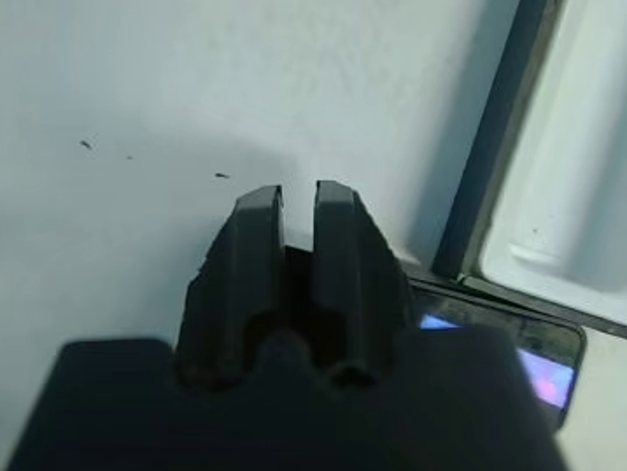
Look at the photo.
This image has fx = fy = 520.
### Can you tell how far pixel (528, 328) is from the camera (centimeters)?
Close to 12.5 cm.

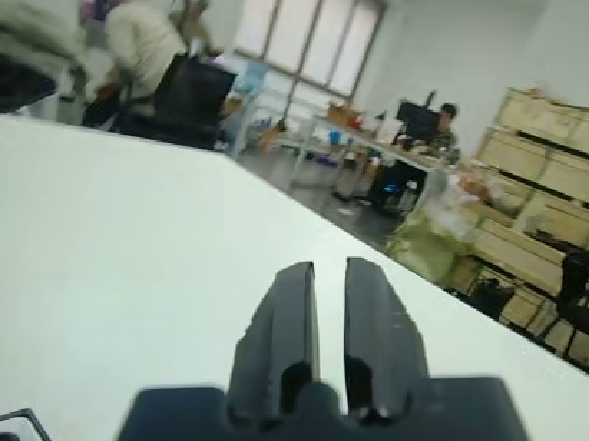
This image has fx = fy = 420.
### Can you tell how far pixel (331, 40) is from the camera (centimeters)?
Close to 524.3 cm.

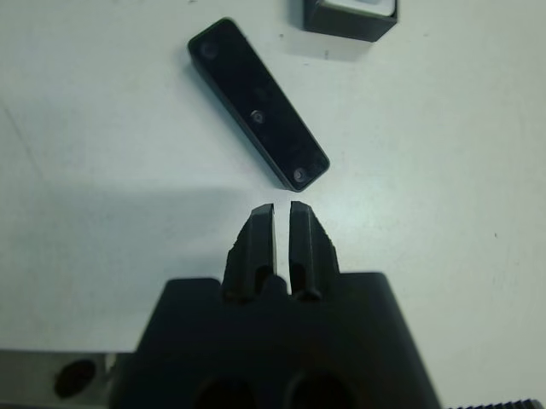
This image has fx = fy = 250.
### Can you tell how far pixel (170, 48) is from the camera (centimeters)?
Close to 12.9 cm.

